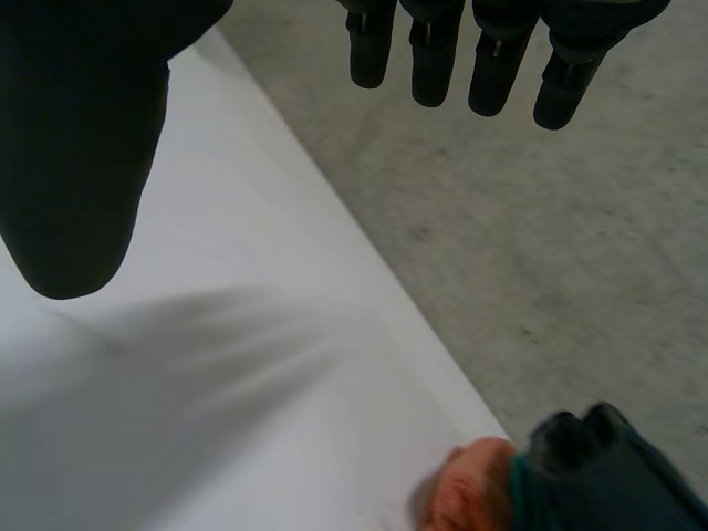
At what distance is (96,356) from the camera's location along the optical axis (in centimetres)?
19.0

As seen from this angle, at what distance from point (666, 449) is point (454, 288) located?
0.331m

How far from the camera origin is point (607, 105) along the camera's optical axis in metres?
0.555

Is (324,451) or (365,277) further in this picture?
(365,277)

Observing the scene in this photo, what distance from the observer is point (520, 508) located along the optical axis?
11.27 inches

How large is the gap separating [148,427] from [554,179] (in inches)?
22.19

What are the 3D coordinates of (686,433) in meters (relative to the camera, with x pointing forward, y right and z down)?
(0.537, 0.418, 0.213)

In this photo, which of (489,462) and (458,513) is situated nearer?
(458,513)

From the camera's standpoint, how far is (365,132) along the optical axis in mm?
678

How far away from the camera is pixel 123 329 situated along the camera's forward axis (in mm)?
211

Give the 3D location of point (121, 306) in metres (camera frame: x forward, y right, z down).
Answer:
(0.218, -0.115, 0.023)

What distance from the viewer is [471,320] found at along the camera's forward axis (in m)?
0.629

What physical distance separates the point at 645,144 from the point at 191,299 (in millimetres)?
568

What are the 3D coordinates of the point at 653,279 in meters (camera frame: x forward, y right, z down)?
(0.544, 0.381, 0.022)

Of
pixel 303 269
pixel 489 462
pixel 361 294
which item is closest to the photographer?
pixel 489 462

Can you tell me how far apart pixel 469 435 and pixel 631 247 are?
31.6 centimetres

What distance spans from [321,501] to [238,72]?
2.088 feet

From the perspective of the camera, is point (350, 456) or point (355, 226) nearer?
point (350, 456)

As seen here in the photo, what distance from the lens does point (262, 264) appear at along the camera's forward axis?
35.4cm

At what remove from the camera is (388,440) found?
1.112 ft

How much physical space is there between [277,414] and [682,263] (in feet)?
1.758

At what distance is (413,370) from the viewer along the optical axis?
47.5 centimetres

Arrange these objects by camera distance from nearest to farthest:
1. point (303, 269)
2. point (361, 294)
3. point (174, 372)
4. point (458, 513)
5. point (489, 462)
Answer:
point (174, 372), point (458, 513), point (489, 462), point (303, 269), point (361, 294)
